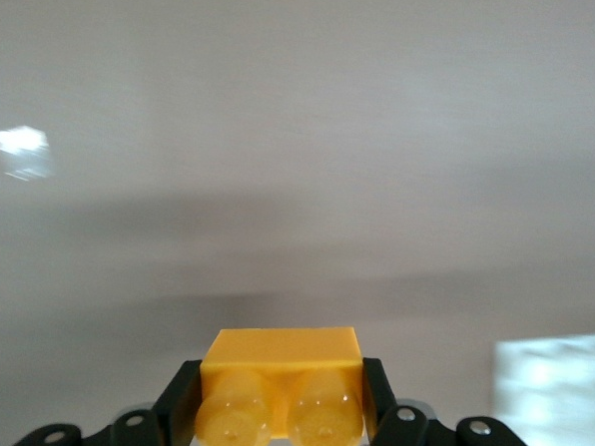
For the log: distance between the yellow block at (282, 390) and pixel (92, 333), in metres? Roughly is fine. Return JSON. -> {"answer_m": 0.21}
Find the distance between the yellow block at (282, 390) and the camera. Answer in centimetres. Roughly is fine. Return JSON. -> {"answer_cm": 14}
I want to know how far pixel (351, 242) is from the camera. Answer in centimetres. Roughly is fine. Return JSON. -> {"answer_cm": 29}
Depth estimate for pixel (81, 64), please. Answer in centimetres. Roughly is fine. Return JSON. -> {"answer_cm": 26}
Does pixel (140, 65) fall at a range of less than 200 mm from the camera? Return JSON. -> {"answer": false}
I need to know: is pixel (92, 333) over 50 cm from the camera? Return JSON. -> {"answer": false}
